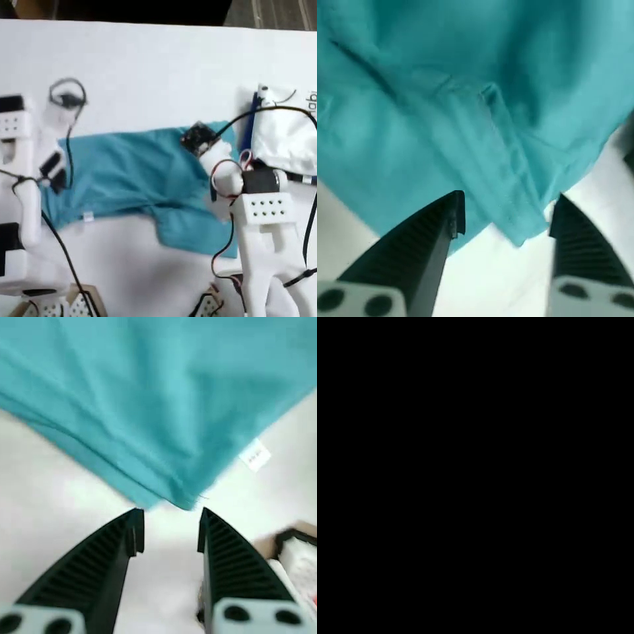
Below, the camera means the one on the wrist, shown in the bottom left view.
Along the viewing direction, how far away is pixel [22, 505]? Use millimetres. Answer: 189 mm
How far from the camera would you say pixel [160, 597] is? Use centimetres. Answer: 26.8 cm
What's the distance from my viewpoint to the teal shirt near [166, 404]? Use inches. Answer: 6.3 in
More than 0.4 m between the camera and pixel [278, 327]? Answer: nope
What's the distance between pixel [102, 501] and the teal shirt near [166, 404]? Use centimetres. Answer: 7.7 cm
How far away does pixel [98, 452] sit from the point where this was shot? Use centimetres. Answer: 17.3 cm
